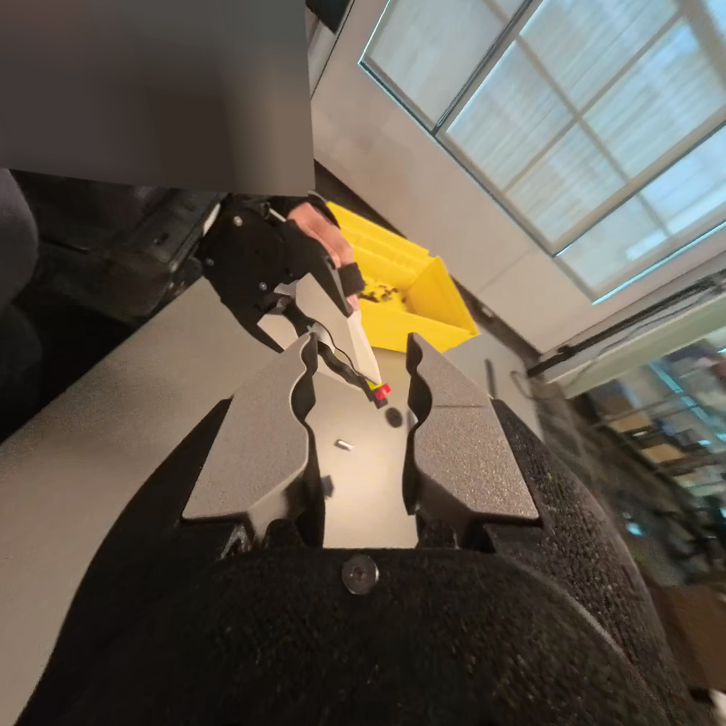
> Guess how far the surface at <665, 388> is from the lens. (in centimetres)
Maybe 330.1 centimetres.
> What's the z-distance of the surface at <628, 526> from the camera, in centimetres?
252.8 centimetres or so.
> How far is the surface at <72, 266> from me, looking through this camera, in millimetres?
The depth is 296 millimetres.
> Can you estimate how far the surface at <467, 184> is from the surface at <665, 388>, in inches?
roughly 121.0 inches
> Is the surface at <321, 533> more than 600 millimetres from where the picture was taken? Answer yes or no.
no
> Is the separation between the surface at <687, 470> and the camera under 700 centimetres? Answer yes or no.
yes
